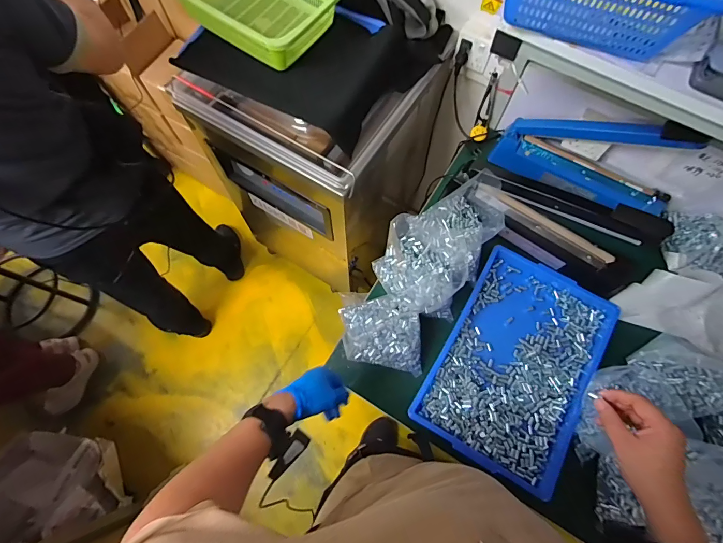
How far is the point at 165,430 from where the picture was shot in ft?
4.589

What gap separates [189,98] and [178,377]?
1.063 metres

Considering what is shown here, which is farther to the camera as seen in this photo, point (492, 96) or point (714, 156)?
point (492, 96)

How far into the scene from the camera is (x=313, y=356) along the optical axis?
1505 millimetres

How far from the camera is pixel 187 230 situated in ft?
3.964

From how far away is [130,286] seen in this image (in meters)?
1.146

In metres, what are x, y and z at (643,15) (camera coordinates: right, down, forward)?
(0.317, -0.288, 0.424)

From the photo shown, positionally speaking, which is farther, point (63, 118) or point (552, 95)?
point (552, 95)

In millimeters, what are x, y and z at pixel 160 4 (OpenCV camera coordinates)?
(-605, -801, 1130)

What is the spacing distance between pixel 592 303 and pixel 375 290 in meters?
0.464

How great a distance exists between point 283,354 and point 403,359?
86.9 cm

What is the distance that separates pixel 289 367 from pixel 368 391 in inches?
31.26

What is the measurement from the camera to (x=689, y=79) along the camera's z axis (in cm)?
47.3

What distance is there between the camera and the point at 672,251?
81.0 centimetres

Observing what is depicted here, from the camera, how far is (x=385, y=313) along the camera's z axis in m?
0.751

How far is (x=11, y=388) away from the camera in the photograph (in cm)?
121.9

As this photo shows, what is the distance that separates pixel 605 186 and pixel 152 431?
5.333ft

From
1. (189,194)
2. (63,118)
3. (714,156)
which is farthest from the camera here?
(189,194)

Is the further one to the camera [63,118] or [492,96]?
[492,96]

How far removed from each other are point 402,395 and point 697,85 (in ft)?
2.169

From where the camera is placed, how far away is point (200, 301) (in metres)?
1.582

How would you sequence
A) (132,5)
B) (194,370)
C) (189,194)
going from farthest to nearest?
(189,194), (194,370), (132,5)

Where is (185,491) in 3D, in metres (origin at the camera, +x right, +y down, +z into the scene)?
(-0.189, 0.236, 0.403)
